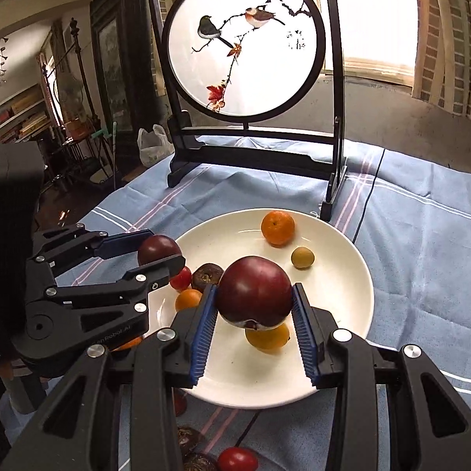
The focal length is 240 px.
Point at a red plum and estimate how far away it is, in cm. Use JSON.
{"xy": [253, 289], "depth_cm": 10.9}
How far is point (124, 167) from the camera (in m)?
1.655
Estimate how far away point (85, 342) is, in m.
0.084
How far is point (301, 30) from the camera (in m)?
0.263
